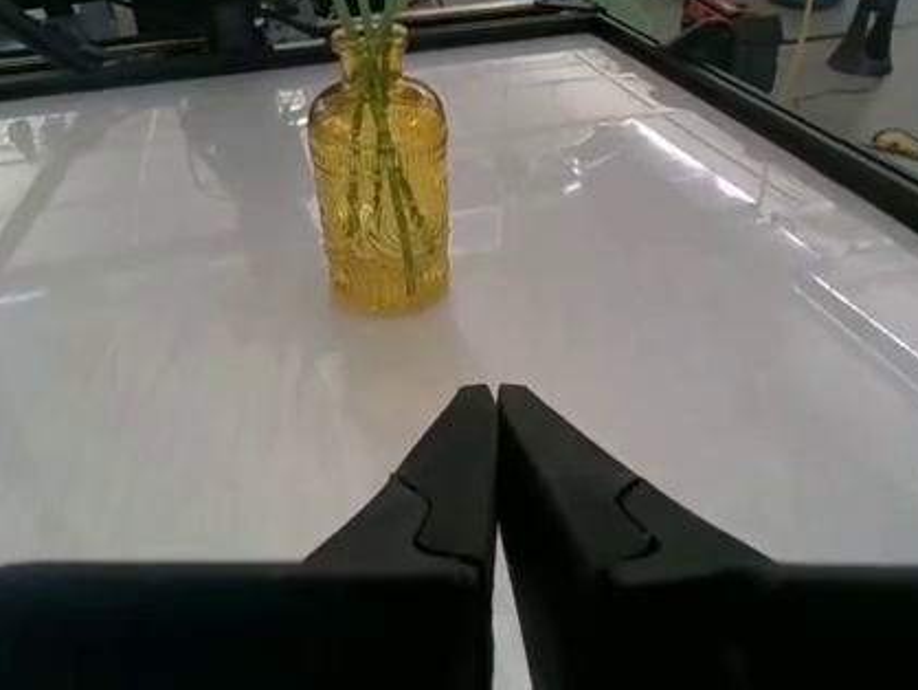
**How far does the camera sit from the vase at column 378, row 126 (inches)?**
12.2 inches

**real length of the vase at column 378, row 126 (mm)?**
124 millimeters

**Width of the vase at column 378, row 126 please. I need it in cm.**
6.1 centimeters

